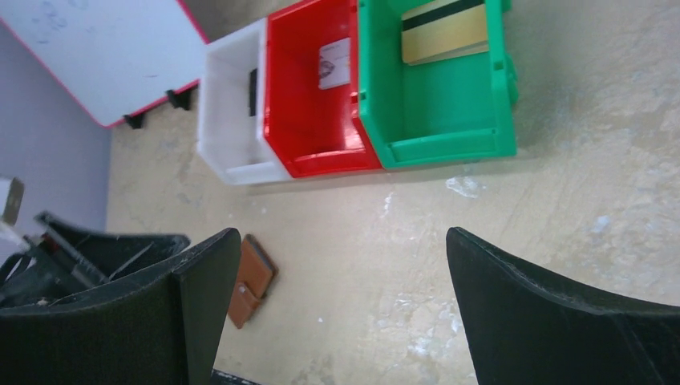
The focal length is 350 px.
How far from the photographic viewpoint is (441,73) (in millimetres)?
352

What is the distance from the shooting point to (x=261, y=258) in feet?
1.480

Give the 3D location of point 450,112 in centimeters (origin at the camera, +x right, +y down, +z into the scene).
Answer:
(10.2, -8.5, 34.4)

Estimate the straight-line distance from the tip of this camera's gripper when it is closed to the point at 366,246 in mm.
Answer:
239

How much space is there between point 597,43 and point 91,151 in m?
0.899

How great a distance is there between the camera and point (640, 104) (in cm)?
26.4

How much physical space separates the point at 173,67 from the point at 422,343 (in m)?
0.524

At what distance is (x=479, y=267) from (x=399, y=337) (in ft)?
0.889

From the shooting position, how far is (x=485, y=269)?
10.9 centimetres

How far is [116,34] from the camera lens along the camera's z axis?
53.2 centimetres

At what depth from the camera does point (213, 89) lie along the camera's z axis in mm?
457

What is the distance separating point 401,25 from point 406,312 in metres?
0.300

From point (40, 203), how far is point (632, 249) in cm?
92.0

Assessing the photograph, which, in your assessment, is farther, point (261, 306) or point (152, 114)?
point (152, 114)

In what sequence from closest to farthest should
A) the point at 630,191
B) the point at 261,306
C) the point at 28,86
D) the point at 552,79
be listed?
1. the point at 630,191
2. the point at 552,79
3. the point at 261,306
4. the point at 28,86

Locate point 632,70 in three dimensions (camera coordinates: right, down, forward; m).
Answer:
(0.223, -0.099, 0.268)

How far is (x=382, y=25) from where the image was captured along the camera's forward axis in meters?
0.335

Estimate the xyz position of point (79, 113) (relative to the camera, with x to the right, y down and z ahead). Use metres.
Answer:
(-0.574, -0.183, 0.740)

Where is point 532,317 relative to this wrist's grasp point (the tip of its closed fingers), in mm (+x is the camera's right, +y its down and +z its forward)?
(46, 13, -68)

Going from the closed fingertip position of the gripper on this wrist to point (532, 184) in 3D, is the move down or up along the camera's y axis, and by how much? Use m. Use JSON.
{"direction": "up", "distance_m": 0.028}

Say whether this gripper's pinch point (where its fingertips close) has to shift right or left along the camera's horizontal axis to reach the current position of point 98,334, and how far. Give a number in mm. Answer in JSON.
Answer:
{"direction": "left", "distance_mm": 45}

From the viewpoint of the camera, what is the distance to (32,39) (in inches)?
24.36

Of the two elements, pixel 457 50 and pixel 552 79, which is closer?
pixel 552 79

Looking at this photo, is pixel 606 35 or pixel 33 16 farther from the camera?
pixel 33 16

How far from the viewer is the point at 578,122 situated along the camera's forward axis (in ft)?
0.935

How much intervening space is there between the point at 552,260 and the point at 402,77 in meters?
0.226

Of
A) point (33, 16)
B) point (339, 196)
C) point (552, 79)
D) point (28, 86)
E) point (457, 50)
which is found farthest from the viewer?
point (28, 86)
